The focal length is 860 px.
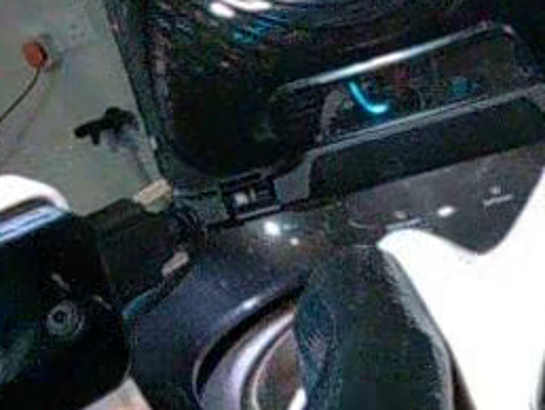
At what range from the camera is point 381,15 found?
2.354ft

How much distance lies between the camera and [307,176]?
0.751 meters

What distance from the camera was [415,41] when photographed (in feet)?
2.380

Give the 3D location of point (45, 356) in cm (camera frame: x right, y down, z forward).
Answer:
(-4.4, 3.0, 17.5)

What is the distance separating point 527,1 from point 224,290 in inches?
13.18

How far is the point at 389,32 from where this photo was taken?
28.49 inches

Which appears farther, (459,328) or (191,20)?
(191,20)

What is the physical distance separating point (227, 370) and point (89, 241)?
1.584 feet

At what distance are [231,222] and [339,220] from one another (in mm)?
122

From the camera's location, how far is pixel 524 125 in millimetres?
700

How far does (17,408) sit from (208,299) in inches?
19.44

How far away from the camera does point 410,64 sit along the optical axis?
0.736 m

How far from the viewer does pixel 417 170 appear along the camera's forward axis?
70.8 centimetres

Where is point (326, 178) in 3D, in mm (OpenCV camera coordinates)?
(48, -23, 749)

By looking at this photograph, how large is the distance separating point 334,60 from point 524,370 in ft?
2.276

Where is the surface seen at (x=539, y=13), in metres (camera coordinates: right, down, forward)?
(0.217, -0.157, 0.679)

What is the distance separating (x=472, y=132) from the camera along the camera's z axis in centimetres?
71.5

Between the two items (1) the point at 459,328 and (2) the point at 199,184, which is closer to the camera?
(1) the point at 459,328

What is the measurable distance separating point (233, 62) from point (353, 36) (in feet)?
0.356

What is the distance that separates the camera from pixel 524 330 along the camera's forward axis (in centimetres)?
7.4
